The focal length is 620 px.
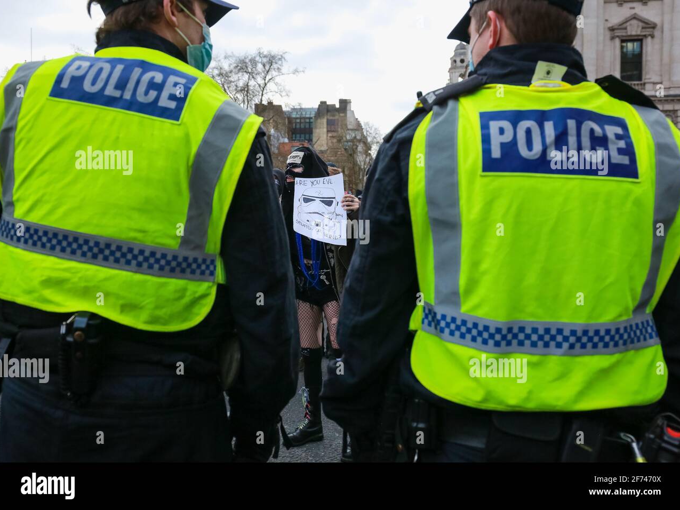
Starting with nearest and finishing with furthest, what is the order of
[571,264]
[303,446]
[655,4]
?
[571,264] → [303,446] → [655,4]

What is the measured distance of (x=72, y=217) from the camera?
1.66 m

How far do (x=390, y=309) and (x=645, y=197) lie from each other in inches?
29.3

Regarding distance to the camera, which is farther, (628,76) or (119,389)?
(628,76)

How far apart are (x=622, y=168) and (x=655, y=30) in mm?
37765

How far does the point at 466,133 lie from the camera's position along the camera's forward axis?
65.2 inches

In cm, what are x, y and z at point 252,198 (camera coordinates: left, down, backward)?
(25, -16, -178)

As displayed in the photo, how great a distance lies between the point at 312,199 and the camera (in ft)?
17.3

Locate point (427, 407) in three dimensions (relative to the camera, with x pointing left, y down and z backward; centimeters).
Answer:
(-24, 41, -167)

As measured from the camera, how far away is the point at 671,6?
33289 millimetres

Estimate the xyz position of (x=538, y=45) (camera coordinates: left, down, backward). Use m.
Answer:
(-0.56, -0.59, -1.74)

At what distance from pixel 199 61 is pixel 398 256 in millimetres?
1008

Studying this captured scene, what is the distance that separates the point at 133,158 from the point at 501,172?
986mm

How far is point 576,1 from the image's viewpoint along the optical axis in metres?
1.79

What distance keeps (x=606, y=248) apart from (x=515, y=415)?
19.2 inches

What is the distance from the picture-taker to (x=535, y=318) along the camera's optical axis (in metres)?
1.58

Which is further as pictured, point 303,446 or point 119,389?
point 303,446

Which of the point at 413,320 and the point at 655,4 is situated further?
the point at 655,4

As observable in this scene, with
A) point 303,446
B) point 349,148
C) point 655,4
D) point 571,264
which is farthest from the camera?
point 349,148

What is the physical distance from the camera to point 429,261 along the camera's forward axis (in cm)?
169

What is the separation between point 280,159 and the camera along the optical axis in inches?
1399

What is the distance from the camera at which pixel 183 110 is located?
5.68 ft

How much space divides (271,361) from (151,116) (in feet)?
2.54
